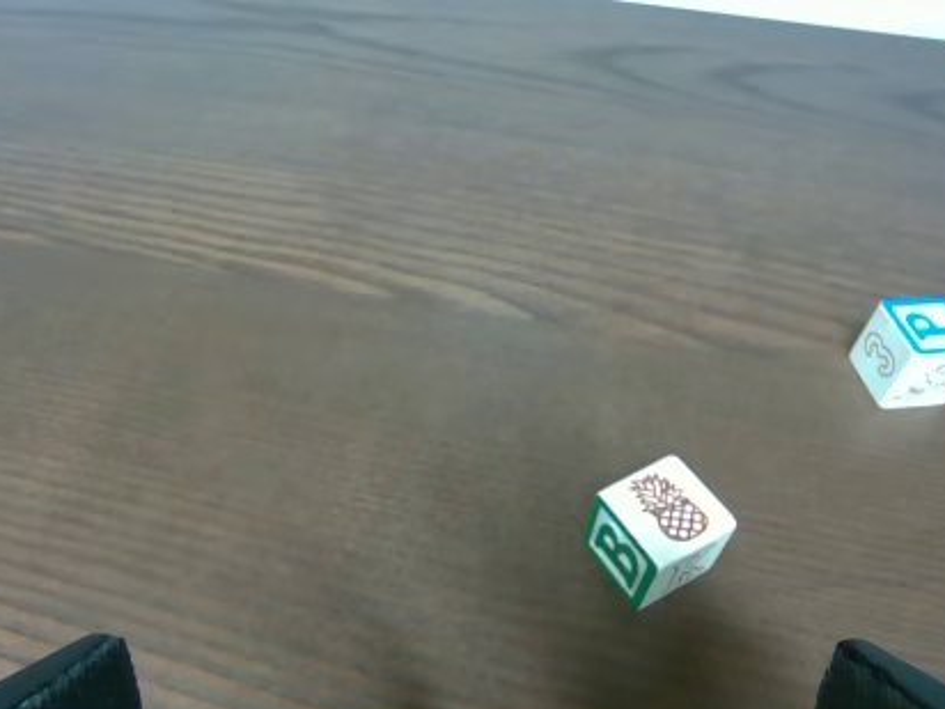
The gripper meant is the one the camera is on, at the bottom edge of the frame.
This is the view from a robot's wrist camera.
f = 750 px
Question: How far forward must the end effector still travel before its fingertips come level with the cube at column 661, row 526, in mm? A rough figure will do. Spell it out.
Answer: One hundred seven millimetres

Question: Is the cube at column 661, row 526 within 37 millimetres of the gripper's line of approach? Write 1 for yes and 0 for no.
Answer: 0

